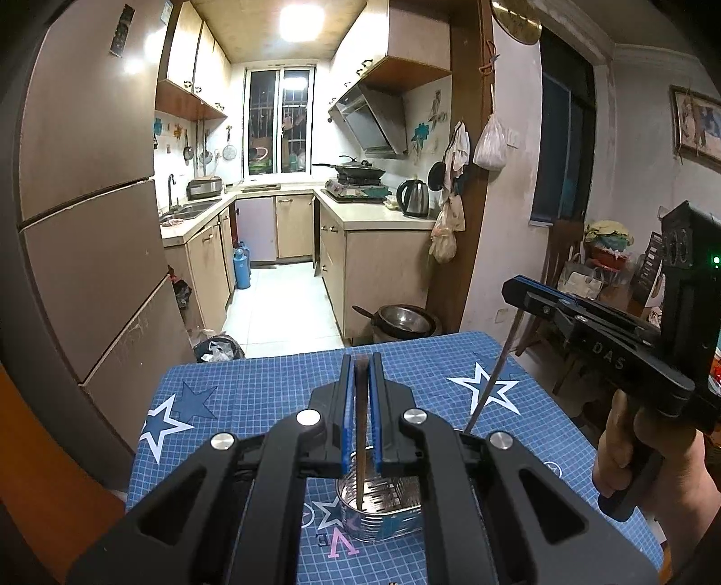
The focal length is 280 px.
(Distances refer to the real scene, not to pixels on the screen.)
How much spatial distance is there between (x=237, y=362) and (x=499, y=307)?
56.55 inches

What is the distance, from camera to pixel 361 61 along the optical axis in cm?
116.9

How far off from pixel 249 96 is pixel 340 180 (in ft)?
5.71

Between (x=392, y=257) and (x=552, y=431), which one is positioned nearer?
(x=552, y=431)

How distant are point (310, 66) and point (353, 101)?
4.275ft

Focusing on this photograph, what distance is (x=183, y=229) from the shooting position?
121.7 cm

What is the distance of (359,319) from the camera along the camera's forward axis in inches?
64.86

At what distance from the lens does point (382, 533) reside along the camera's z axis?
0.22 metres

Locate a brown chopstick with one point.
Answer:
[361, 459]

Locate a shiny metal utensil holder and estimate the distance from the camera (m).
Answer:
[383,518], 0.185 m

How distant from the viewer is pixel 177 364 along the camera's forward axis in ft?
2.69

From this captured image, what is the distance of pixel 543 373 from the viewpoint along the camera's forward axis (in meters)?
1.47

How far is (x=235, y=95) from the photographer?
7.169 ft

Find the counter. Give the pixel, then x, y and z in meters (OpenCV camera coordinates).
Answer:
(390, 219), at (0.146, -0.409, 1.396)

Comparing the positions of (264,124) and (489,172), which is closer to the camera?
(489,172)

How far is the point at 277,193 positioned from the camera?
2.48m

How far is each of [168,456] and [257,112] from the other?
330.2 cm

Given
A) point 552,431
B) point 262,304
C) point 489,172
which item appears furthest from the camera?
point 262,304

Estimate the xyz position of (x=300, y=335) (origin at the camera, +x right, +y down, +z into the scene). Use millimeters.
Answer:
(-416, 255, 1821)

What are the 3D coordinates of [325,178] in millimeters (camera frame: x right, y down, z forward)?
(-428, -1377, 2961)
